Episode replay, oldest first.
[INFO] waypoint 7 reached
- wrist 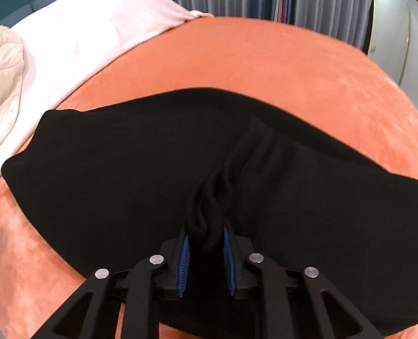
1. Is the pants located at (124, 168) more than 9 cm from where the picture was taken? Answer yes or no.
Yes
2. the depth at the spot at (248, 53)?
46.5 cm
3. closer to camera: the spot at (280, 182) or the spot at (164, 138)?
The spot at (280, 182)
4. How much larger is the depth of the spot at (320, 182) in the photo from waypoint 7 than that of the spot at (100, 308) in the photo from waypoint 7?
12.2 cm
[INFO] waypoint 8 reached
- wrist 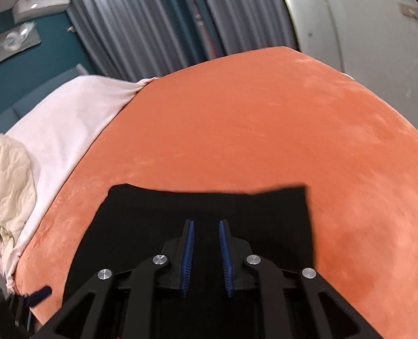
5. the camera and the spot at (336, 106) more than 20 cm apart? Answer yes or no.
Yes
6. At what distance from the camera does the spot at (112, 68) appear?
198.7 cm
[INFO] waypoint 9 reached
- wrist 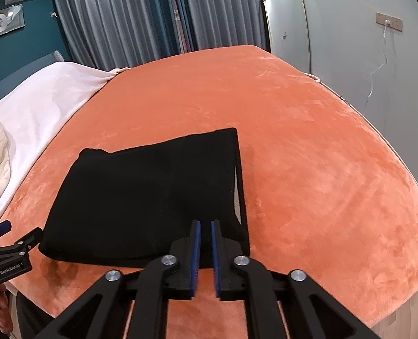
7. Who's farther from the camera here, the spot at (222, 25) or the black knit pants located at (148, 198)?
The spot at (222, 25)
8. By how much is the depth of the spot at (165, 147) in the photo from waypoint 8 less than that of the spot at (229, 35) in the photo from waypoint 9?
121.5 cm
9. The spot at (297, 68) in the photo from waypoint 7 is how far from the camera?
40.8 cm
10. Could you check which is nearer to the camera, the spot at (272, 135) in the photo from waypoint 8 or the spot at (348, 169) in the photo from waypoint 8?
The spot at (348, 169) in the photo from waypoint 8
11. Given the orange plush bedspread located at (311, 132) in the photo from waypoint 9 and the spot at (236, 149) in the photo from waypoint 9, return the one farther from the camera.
The orange plush bedspread located at (311, 132) in the photo from waypoint 9
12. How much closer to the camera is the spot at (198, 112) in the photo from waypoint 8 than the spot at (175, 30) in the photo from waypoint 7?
20.5 cm
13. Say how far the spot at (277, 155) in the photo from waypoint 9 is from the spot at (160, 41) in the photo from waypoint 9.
214.4 cm
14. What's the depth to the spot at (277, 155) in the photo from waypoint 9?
28.9 cm
